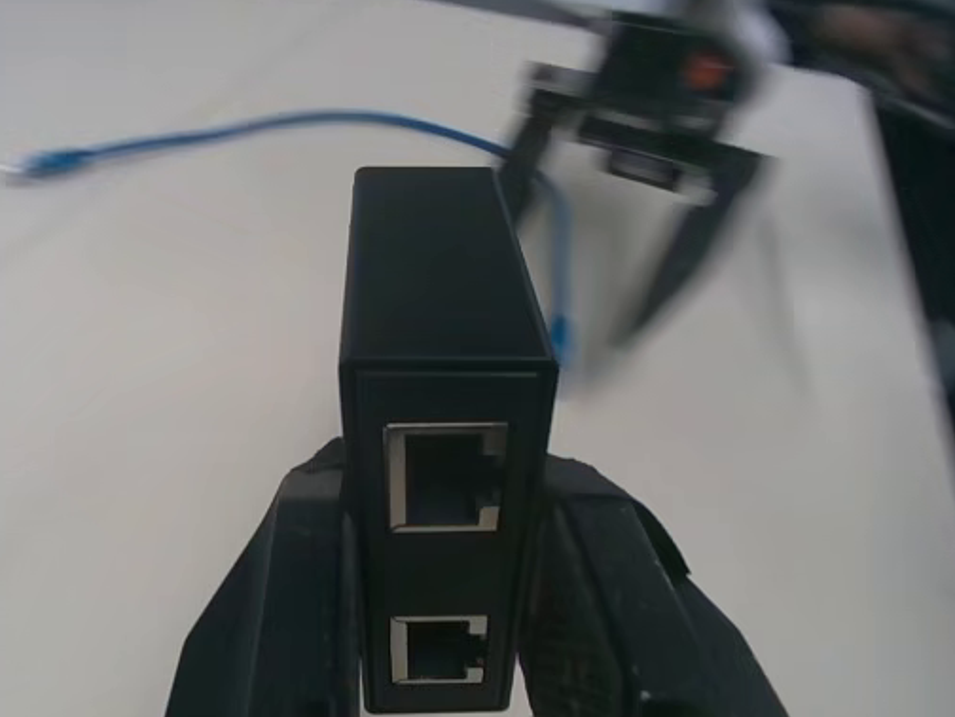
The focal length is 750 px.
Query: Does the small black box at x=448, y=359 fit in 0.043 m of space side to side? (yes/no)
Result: Yes
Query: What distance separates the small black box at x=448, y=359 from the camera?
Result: 3 in
